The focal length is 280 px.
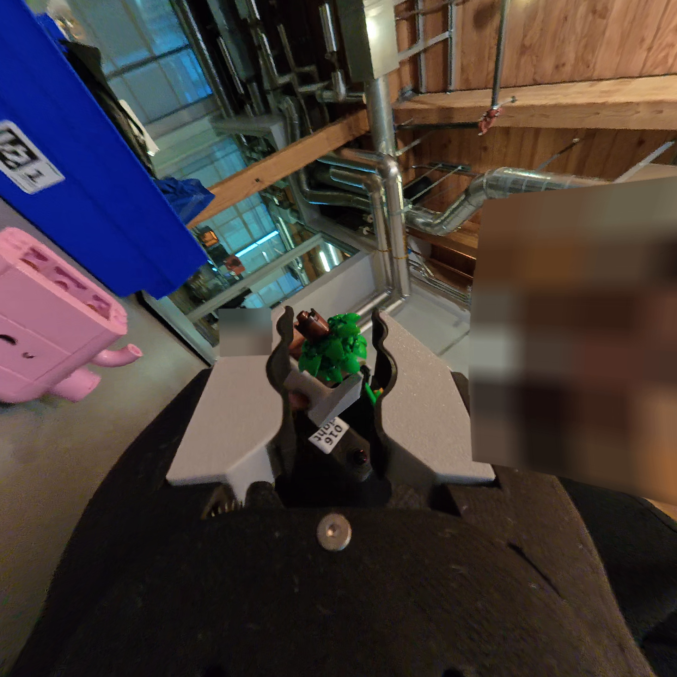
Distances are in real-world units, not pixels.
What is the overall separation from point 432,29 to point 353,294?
8.256ft

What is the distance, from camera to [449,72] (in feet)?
8.119

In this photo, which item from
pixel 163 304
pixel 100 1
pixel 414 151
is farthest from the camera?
pixel 100 1

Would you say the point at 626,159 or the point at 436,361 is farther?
the point at 626,159

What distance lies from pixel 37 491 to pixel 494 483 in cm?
15.4

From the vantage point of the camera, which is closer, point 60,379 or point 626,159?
point 60,379

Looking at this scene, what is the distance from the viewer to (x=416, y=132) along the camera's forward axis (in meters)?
3.032

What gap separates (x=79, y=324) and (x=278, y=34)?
5024 millimetres

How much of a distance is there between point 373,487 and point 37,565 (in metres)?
0.258

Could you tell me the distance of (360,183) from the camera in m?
2.857

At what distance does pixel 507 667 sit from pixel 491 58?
3366 mm

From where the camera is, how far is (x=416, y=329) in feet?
11.341

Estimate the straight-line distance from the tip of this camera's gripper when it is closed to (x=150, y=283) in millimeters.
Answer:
269

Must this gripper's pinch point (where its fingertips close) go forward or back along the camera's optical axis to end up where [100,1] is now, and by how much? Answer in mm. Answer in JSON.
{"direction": "forward", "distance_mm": 4158}

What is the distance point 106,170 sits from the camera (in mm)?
241

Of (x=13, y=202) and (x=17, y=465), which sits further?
(x=13, y=202)

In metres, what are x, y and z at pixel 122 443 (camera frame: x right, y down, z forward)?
(-0.125, 0.061, 0.165)

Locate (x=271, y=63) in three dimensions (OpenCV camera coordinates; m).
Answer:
(-0.816, -3.336, 3.451)

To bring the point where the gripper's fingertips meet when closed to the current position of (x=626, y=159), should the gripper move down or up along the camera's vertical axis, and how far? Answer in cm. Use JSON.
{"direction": "up", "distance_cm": 122.7}

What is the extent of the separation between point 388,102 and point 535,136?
1.241 m

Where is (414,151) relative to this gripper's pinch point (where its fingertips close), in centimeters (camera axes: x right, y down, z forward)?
(87.7, -215.5, 314.1)

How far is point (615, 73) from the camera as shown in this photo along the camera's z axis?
177.7 cm

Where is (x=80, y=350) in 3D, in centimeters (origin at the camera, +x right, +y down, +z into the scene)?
(-10.2, 0.5, 11.2)

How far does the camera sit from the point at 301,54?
3.443 metres

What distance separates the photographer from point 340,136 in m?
2.799

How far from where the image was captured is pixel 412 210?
9.497ft

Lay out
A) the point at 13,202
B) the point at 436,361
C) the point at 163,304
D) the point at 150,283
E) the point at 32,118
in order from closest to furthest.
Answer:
the point at 436,361 < the point at 32,118 < the point at 13,202 < the point at 150,283 < the point at 163,304
